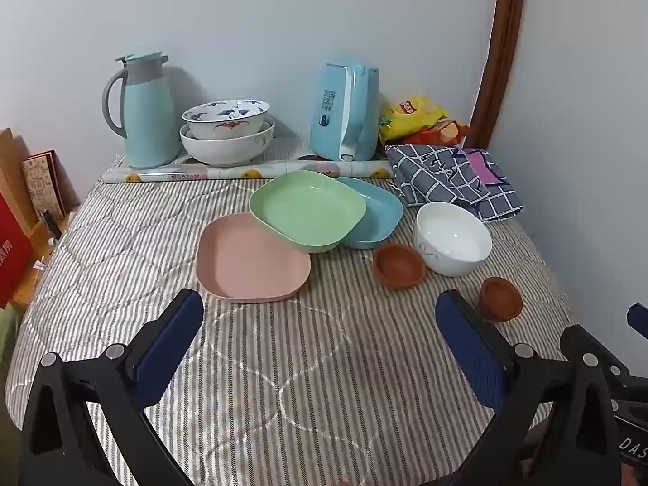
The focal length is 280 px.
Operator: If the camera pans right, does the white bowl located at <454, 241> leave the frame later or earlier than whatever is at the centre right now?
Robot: later
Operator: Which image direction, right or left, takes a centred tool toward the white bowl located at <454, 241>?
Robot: right
